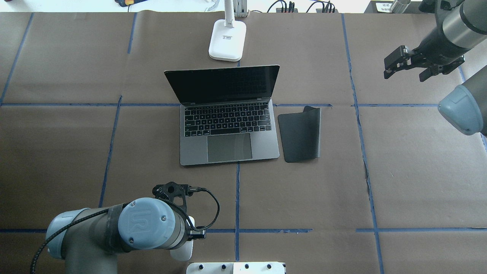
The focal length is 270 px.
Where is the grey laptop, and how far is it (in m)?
(236, 105), 0.888 m
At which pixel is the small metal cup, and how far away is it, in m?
(399, 6), 1.071 m
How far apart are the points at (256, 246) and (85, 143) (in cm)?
61.8
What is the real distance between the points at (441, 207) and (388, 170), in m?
0.179
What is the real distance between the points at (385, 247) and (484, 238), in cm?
29.2
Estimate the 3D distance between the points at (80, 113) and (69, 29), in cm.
36.3
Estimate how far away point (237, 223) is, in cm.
76.5
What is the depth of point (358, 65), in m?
0.959
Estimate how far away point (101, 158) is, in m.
0.825
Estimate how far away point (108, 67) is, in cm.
94.2
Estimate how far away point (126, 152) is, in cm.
83.0
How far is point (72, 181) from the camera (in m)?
0.797
